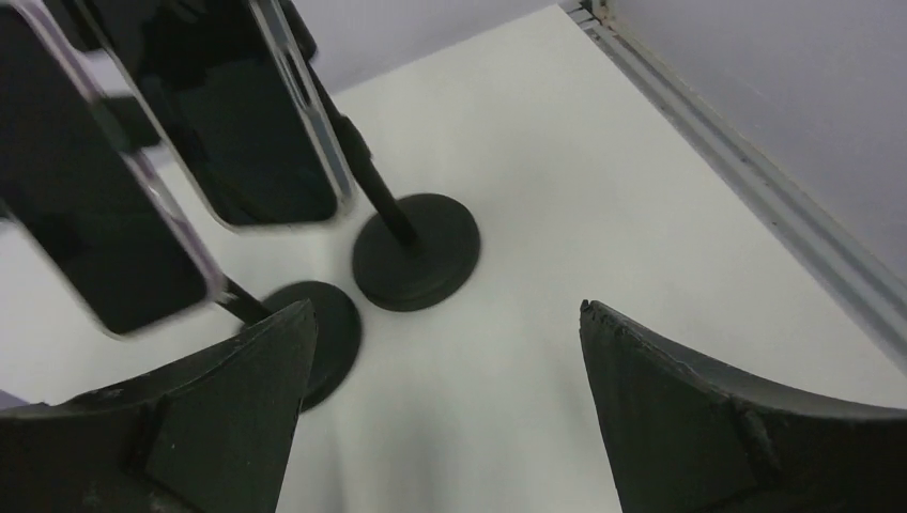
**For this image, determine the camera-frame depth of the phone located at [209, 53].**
15.0cm

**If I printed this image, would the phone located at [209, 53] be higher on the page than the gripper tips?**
yes

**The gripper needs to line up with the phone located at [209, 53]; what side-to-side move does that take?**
7.8cm left

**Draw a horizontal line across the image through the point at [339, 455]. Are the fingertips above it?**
yes

